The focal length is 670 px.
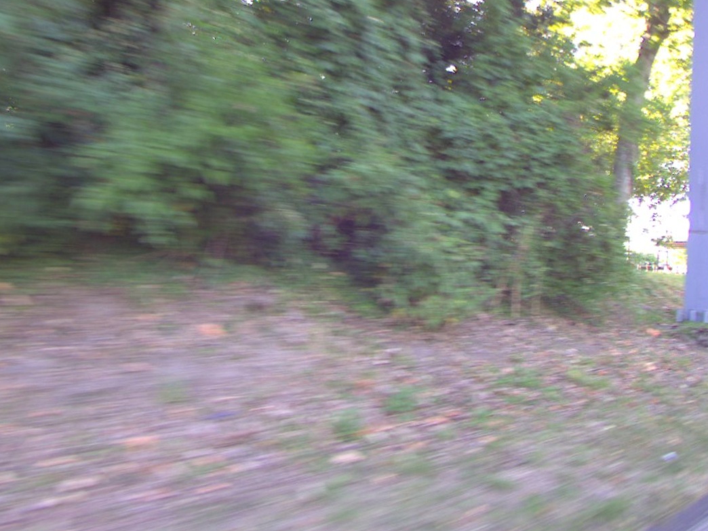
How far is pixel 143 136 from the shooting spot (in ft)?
16.2

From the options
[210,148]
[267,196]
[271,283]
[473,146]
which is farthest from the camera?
[473,146]

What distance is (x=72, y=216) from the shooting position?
5384 mm

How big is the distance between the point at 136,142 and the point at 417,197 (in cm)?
379

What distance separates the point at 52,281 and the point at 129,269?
0.71 meters

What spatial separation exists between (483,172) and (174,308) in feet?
17.5

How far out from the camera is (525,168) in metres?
9.57

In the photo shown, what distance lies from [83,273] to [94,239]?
2.16 feet

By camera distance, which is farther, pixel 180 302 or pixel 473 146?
pixel 473 146

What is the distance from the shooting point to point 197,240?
23.6ft

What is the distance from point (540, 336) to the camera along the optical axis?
864 cm

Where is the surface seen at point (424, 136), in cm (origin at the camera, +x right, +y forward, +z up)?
(98, 962, 175)

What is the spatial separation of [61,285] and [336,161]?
153 inches

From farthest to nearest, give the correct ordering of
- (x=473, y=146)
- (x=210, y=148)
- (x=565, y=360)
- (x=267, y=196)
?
(x=473, y=146) → (x=565, y=360) → (x=267, y=196) → (x=210, y=148)

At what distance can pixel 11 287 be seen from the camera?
5174 millimetres

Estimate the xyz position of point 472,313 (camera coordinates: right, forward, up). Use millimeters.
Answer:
(1485, 8647, -587)

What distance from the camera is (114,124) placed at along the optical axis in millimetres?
5293

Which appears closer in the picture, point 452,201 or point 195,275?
point 195,275

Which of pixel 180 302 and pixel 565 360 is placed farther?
pixel 565 360

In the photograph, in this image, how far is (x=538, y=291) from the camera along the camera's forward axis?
9.92m

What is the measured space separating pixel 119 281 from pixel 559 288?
24.3 ft

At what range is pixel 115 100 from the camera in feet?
16.8

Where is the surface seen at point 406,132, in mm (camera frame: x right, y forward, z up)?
(711, 9310, 1755)
